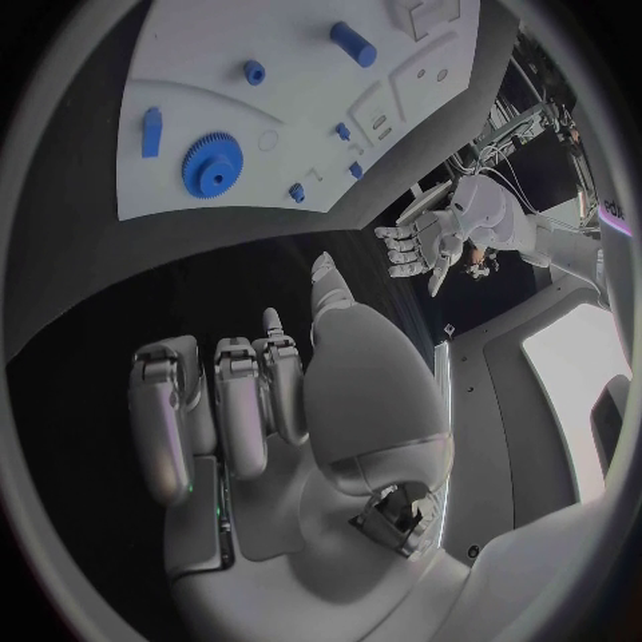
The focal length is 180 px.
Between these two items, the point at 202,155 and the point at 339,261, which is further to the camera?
the point at 339,261

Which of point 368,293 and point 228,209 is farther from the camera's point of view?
point 368,293

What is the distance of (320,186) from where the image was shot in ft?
0.954

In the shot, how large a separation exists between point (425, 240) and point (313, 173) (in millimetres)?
241

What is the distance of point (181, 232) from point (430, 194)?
1.807 m

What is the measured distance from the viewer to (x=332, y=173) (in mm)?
271

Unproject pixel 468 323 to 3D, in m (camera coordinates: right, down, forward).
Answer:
(2.600, 0.026, 2.401)

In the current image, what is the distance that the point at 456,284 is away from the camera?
7.662 feet

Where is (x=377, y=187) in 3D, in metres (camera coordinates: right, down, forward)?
(0.175, -0.303, 0.439)

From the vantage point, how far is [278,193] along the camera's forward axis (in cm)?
24.2

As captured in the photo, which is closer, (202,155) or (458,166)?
(202,155)

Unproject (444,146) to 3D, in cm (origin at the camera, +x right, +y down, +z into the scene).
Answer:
(38.8, -42.3, 35.8)

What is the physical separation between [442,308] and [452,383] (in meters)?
1.091

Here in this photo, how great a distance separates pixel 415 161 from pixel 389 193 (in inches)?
5.81

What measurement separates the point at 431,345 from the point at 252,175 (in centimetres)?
346.4

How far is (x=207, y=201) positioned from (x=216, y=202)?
0.012m

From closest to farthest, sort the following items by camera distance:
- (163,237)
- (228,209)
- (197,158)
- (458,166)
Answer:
1. (197,158)
2. (163,237)
3. (228,209)
4. (458,166)

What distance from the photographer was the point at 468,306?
7.647 ft

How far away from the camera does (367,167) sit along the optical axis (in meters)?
0.308

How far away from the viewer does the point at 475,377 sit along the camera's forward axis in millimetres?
1702

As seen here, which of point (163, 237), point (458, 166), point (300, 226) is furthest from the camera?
point (458, 166)

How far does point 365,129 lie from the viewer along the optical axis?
7.60 inches

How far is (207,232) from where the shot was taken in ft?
0.710
